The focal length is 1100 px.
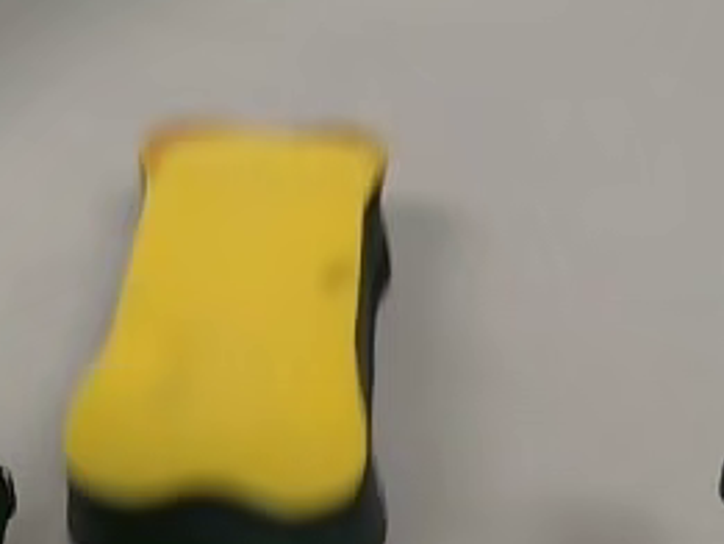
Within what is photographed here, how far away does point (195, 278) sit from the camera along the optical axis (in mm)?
140

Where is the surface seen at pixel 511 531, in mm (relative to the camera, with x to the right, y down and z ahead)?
(18, 32, 134)

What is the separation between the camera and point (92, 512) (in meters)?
0.121

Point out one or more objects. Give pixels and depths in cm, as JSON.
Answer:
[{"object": "eraser", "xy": [223, 356], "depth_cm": 13.1}]

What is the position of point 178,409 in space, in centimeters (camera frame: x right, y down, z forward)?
(-2.1, 1.6, 12.5)

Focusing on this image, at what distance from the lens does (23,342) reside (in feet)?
0.481

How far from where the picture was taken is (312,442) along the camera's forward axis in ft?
0.405

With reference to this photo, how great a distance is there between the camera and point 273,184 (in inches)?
5.99

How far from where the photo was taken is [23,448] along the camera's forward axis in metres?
0.135

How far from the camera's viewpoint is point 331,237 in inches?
5.74

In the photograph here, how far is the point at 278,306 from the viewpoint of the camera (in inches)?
5.39
